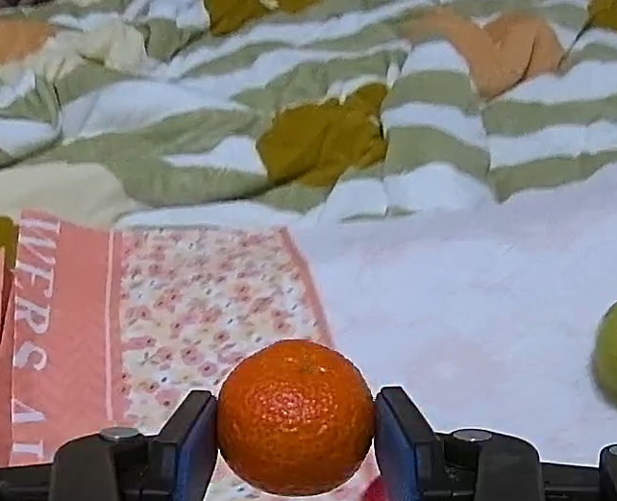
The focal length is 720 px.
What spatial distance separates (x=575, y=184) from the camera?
752mm

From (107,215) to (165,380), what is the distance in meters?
0.417

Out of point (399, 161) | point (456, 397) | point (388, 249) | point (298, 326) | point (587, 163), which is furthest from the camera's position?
point (587, 163)

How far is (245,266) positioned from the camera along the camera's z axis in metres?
0.414

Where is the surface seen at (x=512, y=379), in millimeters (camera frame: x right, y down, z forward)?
(100, 63, 339)

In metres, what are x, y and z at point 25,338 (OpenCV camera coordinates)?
(-0.150, 0.047, 0.358)

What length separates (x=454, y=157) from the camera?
735 millimetres

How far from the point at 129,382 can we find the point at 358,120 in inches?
20.87

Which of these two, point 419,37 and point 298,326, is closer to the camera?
point 298,326

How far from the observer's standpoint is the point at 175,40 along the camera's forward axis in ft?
3.435

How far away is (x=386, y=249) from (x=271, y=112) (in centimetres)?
52.1

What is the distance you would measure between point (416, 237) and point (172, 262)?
0.483 ft

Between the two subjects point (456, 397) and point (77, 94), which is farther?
point (77, 94)

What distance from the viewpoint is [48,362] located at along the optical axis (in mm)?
353

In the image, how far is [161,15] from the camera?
3.513 ft

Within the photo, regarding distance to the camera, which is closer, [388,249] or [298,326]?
[298,326]

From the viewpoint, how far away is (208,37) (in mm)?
1096

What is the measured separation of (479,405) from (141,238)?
0.236 meters

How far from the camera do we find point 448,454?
11.2 cm

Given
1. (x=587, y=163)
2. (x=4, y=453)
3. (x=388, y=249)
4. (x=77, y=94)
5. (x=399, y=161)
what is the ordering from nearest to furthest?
1. (x=4, y=453)
2. (x=388, y=249)
3. (x=399, y=161)
4. (x=587, y=163)
5. (x=77, y=94)

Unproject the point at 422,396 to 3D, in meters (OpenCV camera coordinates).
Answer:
(0.054, 0.070, 0.335)

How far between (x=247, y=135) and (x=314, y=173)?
0.335 feet

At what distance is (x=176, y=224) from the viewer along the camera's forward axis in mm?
724
